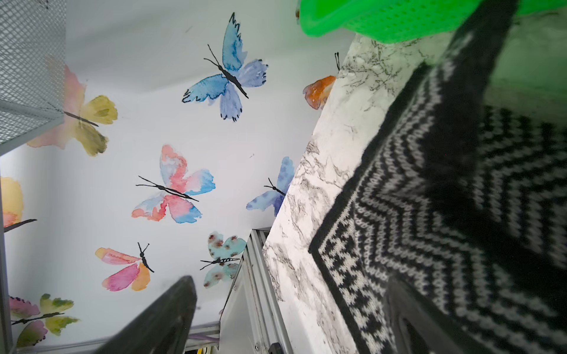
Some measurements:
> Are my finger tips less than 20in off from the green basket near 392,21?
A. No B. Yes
B. Yes
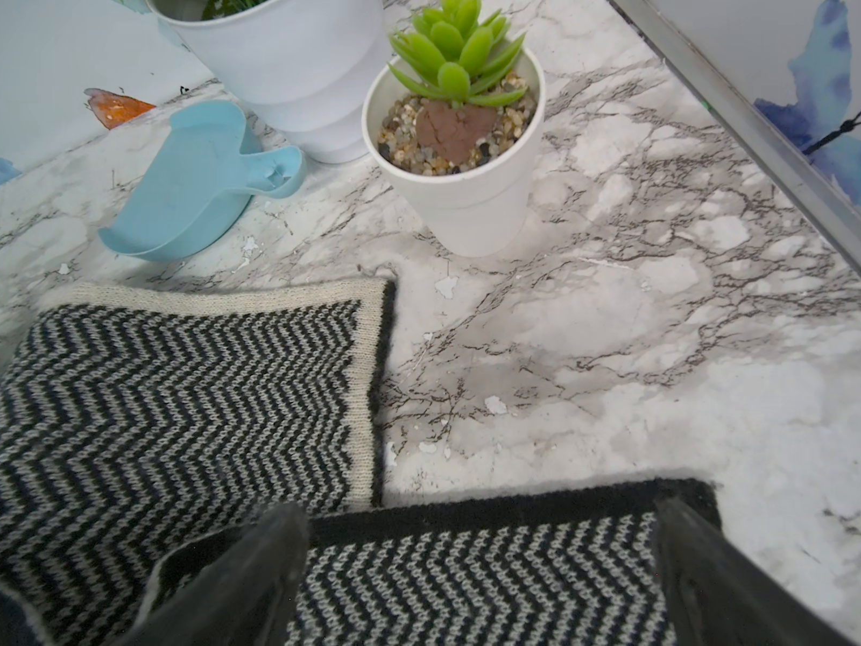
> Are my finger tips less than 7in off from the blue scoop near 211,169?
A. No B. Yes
A. No
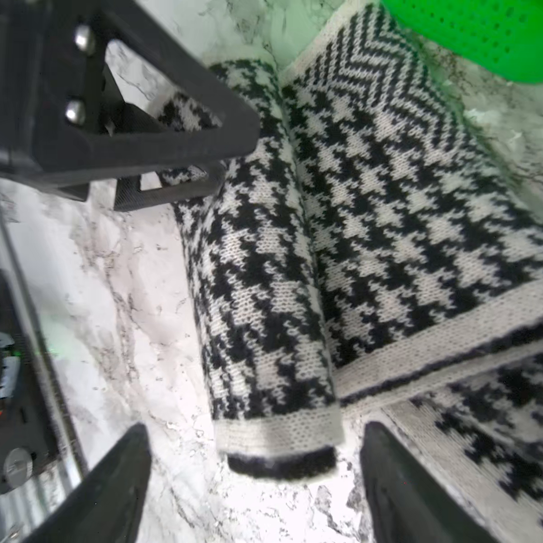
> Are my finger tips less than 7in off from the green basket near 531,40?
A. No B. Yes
A. No
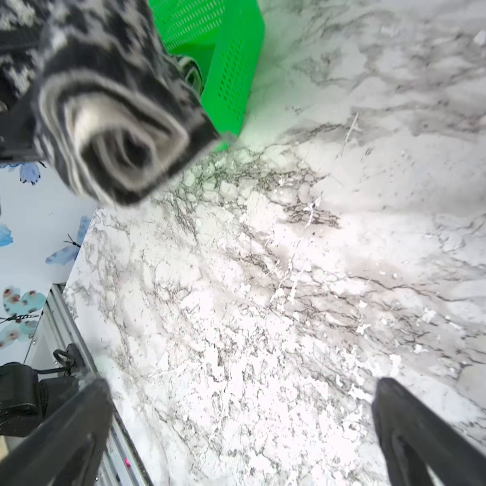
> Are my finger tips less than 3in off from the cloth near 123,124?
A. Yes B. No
B. No
